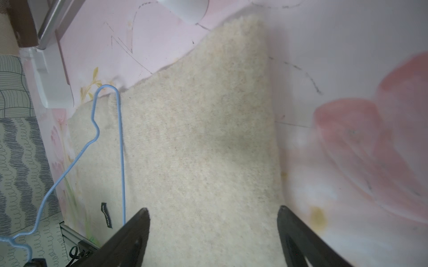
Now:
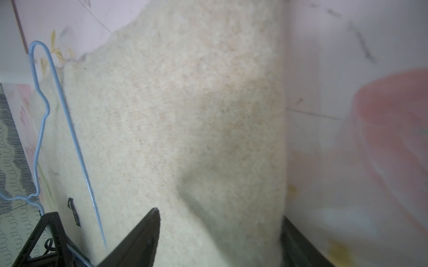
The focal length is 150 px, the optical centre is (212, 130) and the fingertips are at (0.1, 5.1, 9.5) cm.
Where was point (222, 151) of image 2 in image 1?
[239, 149]
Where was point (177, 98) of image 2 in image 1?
[206, 117]
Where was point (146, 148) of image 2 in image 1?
[180, 153]
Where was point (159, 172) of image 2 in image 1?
[190, 169]
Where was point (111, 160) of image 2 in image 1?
[148, 165]
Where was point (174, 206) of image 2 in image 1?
[202, 194]
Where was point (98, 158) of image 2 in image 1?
[136, 164]
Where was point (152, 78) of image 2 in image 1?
[187, 105]
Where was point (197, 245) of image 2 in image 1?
[220, 220]
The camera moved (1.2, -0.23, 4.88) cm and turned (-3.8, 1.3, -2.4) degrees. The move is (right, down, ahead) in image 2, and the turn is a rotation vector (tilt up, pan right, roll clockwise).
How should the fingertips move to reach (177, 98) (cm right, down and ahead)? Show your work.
Match in image 1: (206, 117)
Lens distortion: small
Without the rotation = (206, 117) rotated by (3.8, -1.3, 2.4) degrees = (203, 107)
Shift in x = 203 - 177 = 26 px
Pixels from centre = 203 - 212 = -9 px
Depth = (focal length · move right - pixels from centre · move ahead) / shift = (150 · 1.2 - (-9) · 4.88) / 26 = (180 - (-43.92)) / 26 = 223.92 / 26 = 8.6 cm
Right of the camera = (x - centre x) · depth / focal length = (177 - 212) · 8.6 / 150 = -2.0 cm
Down from the camera = (y - centre y) · depth / focal length = (98 - 130) · 8.6 / 150 = -1.8 cm
From the fingertips = (right, down, depth) - fingertips = (-2.0, -1.8, 8.6) - (0.1, 5.1, 9.5) = (-2.1, -6.9, -0.9) cm
Between the fingers? no
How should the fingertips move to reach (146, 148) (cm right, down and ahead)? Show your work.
Match in image 1: (180, 153)
Lens distortion: small
Without the rotation = (180, 153) rotated by (3.8, -1.3, 2.4) degrees = (176, 142)
Shift in x = 176 - 146 = 30 px
Pixels from centre = 176 - 212 = -36 px
Depth = (focal length · move right - pixels from centre · move ahead) / shift = (150 · 1.2 - (-36) · 4.88) / 30 = (180 - (-175.68)) / 30 = 355.68 / 30 = 11.9 cm
Right of the camera = (x - centre x) · depth / focal length = (146 - 212) · 11.9 / 150 = -5.2 cm
Down from the camera = (y - centre y) · depth / focal length = (148 - 130) · 11.9 / 150 = 1.4 cm
From the fingertips = (right, down, depth) - fingertips = (-5.2, 1.4, 11.9) - (0.1, 5.1, 9.5) = (-5.3, -3.7, 2.4) cm
Between the fingers? no
